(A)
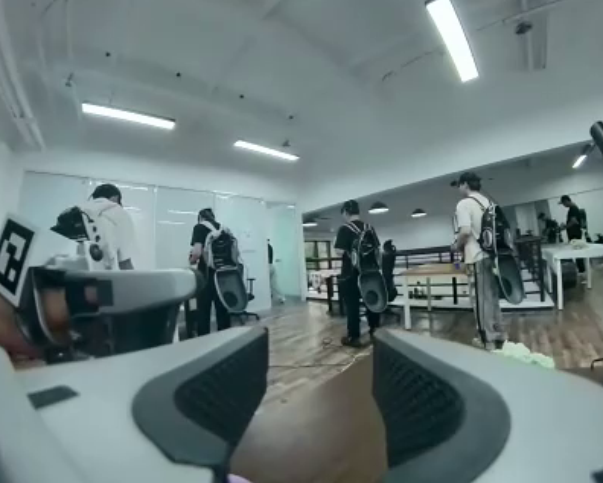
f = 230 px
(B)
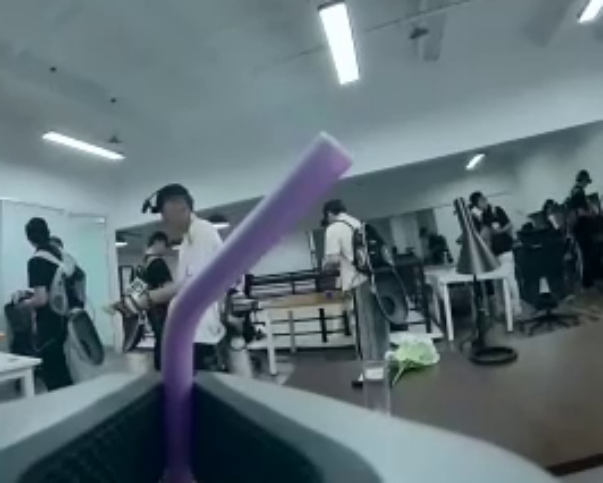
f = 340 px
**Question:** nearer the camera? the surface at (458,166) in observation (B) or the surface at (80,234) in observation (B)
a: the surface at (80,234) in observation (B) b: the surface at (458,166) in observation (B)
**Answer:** a

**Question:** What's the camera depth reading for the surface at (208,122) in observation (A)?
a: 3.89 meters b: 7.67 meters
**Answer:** a

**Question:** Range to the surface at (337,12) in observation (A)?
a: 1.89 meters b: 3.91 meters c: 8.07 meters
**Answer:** a

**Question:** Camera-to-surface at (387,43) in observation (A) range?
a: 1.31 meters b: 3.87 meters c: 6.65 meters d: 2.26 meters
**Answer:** d

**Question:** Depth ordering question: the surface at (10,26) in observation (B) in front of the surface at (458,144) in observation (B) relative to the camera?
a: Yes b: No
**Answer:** a

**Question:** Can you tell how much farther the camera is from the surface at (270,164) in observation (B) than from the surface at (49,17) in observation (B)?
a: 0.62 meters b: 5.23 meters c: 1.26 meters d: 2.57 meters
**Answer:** d

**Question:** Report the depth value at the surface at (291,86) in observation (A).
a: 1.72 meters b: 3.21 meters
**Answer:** b

